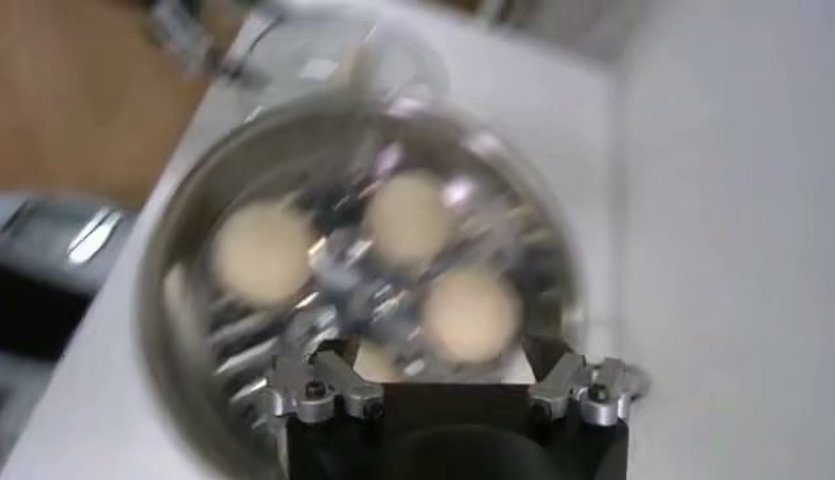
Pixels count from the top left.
Determine whether the baozi at pixel (470, 313) is narrower than 4.8 centimetres. Return a boolean.
Answer: false
Camera distance of the baozi at pixel (470, 313)? Roughly is fine. Say it as you would aloud.
Answer: thirty-two centimetres
Next, the distance between the steamer at pixel (176, 247) and the baozi at pixel (470, 313). Roughly is fine. Say it as you would aloud.
Answer: twenty-one centimetres
